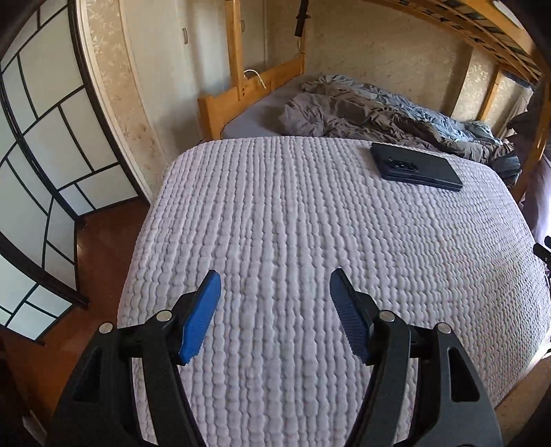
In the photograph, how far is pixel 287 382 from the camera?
0.118 m

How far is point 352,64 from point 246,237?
2.396m

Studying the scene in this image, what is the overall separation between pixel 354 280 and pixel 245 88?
1.249m

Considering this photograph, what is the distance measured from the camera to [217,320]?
14.5 cm

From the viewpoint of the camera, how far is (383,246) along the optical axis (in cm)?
18.1

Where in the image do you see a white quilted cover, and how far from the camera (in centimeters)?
(293, 224), 19.6 centimeters

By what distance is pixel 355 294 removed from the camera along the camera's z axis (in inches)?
3.41

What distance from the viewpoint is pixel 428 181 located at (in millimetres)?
232

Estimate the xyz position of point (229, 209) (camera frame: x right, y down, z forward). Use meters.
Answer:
(-0.044, -0.015, 0.208)

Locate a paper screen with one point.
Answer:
(38, 155)

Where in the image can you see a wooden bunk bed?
(257,81)

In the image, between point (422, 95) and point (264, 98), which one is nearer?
point (264, 98)

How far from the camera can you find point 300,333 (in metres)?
0.140

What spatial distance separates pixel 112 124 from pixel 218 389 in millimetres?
1231

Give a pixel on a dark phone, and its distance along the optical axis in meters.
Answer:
(415, 167), 0.231 meters

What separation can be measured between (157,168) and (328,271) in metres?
1.411

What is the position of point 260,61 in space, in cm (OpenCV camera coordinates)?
(-14.1, -176.9, 179.3)

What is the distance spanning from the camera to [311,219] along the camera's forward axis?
0.200 m

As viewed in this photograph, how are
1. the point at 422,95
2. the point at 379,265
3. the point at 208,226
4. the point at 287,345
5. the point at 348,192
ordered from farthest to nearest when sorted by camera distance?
the point at 422,95 > the point at 348,192 > the point at 208,226 > the point at 379,265 > the point at 287,345

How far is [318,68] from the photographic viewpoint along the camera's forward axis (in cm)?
182.1
